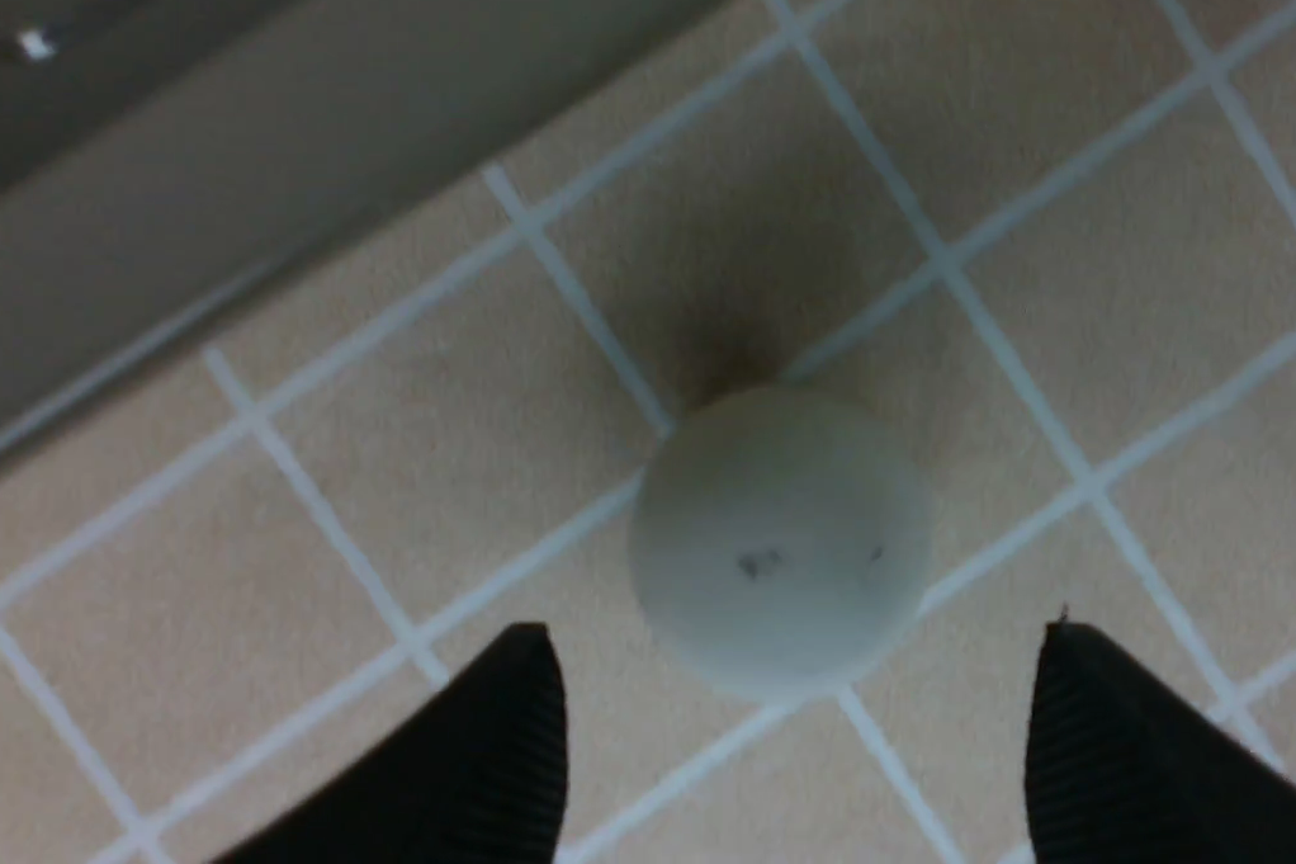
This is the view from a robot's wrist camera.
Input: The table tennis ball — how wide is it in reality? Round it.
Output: Roughly 4 centimeters.
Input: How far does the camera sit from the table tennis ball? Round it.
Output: 13 centimeters from the camera.
